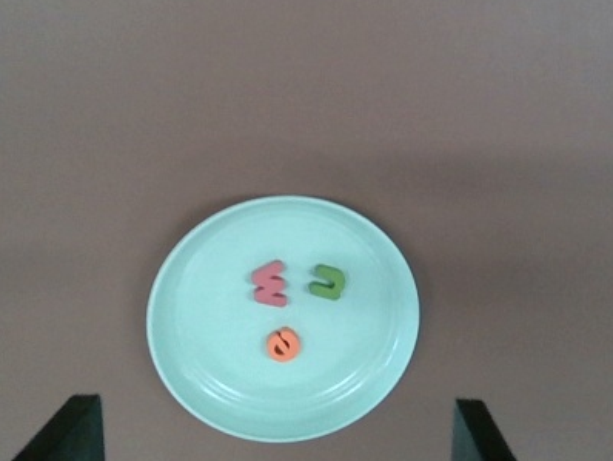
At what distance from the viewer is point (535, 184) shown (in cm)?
44.3

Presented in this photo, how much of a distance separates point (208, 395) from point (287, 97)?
0.234 m

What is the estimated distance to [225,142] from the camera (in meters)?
0.414

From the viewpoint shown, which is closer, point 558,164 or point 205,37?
point 205,37

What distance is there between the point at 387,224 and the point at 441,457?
0.707 feet

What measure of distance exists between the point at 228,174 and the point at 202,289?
0.087 meters

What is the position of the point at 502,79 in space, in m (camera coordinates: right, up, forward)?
(0.140, 0.108, 0.416)

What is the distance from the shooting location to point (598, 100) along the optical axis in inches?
16.81

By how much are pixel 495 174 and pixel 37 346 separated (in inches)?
14.28

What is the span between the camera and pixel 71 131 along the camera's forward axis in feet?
1.325

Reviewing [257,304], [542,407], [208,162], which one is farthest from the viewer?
[542,407]

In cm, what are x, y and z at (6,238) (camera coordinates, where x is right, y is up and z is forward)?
(-21.1, -0.5, 42.4)

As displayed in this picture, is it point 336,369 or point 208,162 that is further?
point 336,369

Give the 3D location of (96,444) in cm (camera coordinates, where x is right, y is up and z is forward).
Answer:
(-5.2, -5.3, 15.2)

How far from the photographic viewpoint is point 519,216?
1.479ft

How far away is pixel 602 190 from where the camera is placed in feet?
1.475

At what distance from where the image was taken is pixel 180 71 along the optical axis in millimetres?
397

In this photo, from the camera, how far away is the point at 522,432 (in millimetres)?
512

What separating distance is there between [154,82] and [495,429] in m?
0.334

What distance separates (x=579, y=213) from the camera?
17.87 inches

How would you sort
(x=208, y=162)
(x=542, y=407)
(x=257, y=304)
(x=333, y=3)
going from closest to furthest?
(x=333, y=3)
(x=208, y=162)
(x=257, y=304)
(x=542, y=407)

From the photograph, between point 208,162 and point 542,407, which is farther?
point 542,407
